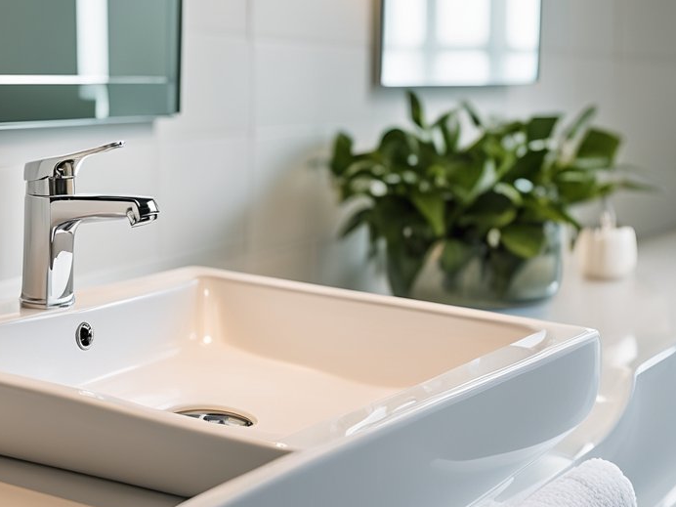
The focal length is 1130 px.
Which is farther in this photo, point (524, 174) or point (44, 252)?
point (524, 174)

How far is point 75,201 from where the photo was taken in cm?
107

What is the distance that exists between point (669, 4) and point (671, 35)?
7cm

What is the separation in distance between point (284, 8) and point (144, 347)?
0.56 m

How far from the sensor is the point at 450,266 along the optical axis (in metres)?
1.55

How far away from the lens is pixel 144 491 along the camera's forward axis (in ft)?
2.67

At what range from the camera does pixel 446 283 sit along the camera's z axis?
5.16 ft

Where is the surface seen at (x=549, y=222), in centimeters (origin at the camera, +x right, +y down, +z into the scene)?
(29, -4, 157)

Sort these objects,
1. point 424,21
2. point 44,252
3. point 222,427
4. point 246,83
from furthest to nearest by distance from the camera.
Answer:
1. point 424,21
2. point 246,83
3. point 44,252
4. point 222,427

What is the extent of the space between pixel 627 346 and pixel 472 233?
269 mm

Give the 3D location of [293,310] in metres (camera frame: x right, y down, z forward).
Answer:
(-0.05, 0.06, 1.22)

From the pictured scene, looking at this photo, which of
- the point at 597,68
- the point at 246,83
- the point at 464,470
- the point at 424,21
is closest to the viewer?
the point at 464,470

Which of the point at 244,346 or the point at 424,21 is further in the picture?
the point at 424,21

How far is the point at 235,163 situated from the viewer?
4.84 ft

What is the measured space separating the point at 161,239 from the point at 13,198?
240 mm

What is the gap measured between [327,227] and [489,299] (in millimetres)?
262

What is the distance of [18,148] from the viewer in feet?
3.84

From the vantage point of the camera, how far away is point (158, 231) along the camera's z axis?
137 centimetres

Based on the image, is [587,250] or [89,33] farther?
[587,250]

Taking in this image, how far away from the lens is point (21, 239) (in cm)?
119

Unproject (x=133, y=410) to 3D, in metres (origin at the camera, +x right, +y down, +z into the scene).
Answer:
(-0.14, 0.11, 0.77)

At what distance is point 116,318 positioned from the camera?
1149 mm

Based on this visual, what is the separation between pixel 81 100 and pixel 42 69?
0.19 feet
